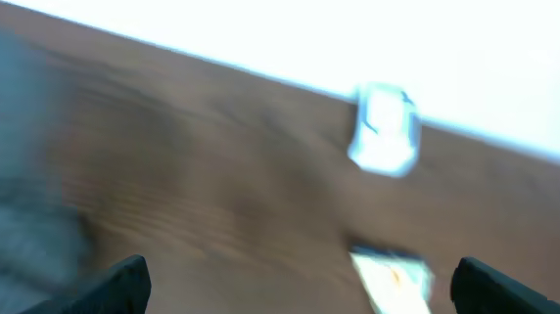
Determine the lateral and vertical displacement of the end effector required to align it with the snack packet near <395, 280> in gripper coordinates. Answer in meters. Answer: 0.129 m right / 0.254 m down
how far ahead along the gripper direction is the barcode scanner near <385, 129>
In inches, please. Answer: 15.8 in
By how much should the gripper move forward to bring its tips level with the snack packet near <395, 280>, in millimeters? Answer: 242 mm
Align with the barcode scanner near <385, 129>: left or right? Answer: Right
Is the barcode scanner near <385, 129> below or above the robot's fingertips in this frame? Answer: Above
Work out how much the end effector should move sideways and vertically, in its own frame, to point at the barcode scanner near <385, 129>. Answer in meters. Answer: 0.135 m right / 0.099 m down
